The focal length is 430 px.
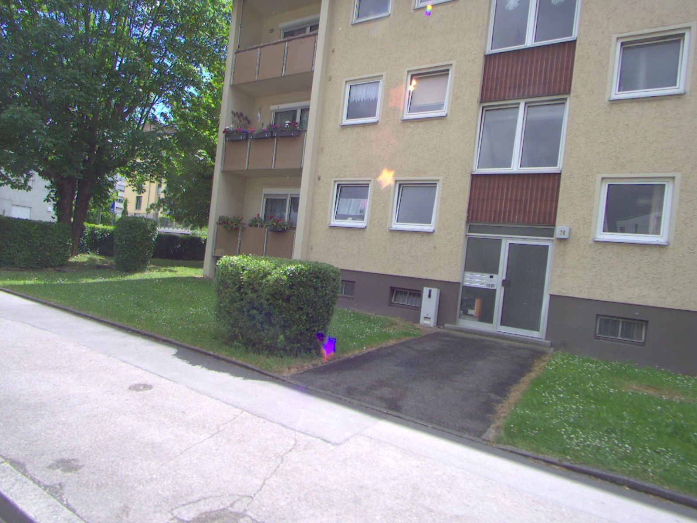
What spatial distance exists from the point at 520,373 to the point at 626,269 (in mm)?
3864

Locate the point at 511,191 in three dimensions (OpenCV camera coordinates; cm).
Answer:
(368, -151, 983)

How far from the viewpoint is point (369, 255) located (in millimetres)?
11471

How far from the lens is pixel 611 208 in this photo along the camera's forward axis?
8830 mm

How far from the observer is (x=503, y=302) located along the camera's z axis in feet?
32.2

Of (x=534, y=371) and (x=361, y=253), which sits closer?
(x=534, y=371)

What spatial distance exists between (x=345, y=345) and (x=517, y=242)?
5.05 m

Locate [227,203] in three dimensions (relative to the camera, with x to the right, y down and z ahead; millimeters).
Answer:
(-4144, -1902, 14667)

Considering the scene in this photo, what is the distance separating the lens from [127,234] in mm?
12587

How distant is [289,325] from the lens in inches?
226

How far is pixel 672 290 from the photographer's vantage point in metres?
8.15

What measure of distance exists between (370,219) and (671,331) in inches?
268

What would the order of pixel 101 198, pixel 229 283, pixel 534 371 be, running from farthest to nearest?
pixel 101 198 → pixel 534 371 → pixel 229 283

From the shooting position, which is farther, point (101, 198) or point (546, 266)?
point (101, 198)

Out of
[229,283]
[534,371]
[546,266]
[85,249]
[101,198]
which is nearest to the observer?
[229,283]

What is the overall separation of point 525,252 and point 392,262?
3172mm

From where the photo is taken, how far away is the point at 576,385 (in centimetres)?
566

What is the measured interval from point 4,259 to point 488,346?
1334 centimetres

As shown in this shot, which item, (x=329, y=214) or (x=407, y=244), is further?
(x=329, y=214)

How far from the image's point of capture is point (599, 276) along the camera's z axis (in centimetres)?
877

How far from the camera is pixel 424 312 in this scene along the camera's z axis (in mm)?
10290

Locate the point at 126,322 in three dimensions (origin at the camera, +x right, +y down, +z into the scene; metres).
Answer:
(-3.55, 0.93, 6.77)

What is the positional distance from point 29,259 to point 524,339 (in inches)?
549
